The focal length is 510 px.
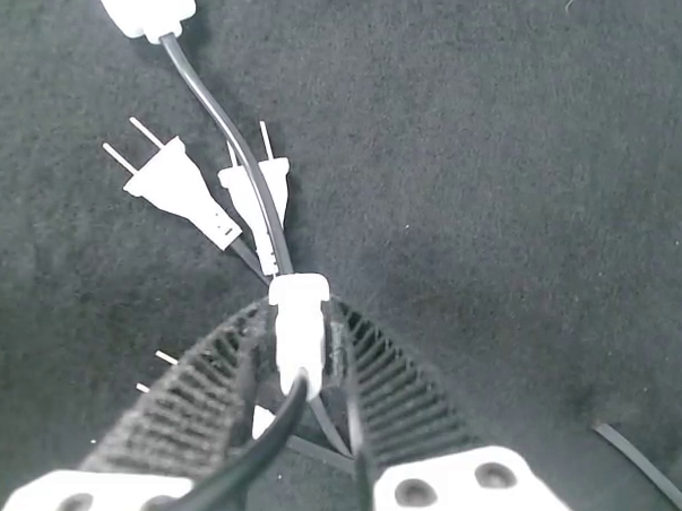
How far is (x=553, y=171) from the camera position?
0.196 meters

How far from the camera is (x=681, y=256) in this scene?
200 millimetres

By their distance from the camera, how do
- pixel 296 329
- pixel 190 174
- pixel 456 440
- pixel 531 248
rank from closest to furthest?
1. pixel 456 440
2. pixel 296 329
3. pixel 190 174
4. pixel 531 248

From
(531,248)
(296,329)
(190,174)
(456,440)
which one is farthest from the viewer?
(531,248)

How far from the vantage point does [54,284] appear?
0.175m

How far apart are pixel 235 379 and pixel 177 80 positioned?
0.124m

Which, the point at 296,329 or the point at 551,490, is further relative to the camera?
the point at 551,490

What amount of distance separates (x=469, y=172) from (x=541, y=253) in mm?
41

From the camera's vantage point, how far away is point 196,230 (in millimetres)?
180

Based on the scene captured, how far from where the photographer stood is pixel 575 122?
0.197m

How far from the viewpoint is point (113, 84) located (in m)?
0.178

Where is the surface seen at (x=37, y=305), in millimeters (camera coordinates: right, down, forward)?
(-103, 17, 175)

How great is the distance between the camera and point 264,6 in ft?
0.606

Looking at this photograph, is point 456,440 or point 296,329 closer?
point 456,440

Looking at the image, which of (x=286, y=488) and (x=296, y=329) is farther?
(x=286, y=488)

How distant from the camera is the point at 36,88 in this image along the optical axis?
0.176 metres

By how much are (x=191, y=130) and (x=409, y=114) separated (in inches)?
3.13

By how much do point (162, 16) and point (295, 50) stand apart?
46 mm

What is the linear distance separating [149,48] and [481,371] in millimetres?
166

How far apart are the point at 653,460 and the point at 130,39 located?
246mm

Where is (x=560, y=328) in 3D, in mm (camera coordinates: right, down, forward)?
(82, 27, 194)

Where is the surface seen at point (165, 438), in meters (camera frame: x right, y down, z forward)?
(-0.029, 0.030, 0.086)

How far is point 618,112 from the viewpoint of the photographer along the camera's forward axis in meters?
0.199
